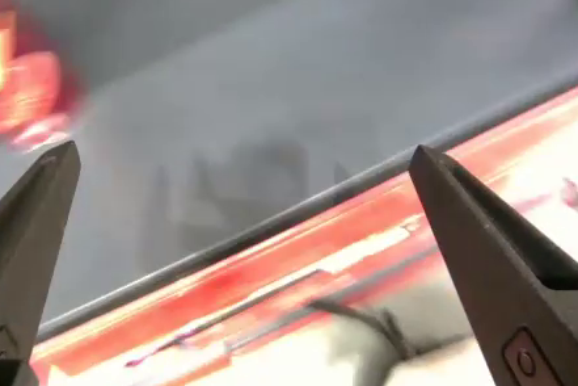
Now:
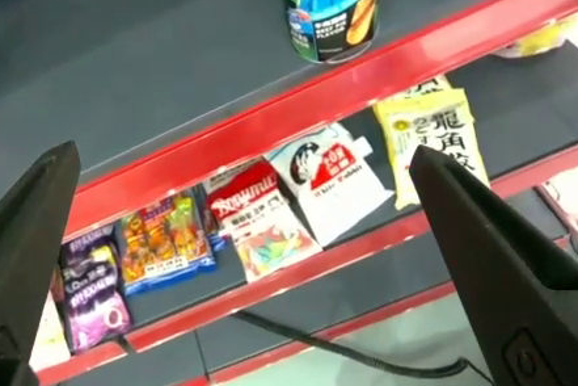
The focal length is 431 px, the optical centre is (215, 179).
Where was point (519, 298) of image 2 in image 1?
on the gripper
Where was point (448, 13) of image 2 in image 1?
out of view
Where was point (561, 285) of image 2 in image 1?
on the gripper
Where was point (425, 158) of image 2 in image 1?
on the gripper
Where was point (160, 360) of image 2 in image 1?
hidden
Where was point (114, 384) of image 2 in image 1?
hidden
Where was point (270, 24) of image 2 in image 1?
out of view
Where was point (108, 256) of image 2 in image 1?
hidden
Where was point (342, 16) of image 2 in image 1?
out of view
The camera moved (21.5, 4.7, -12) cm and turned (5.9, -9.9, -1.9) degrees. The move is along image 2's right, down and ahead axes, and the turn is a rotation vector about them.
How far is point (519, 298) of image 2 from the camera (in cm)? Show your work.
Same point in image 1: it moves with the camera, so can't triangulate
Estimated depth ≈ 8.1 cm
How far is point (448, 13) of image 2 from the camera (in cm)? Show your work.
Same point in image 1: out of view, so can't triangulate
Estimated depth ≈ 30.4 cm
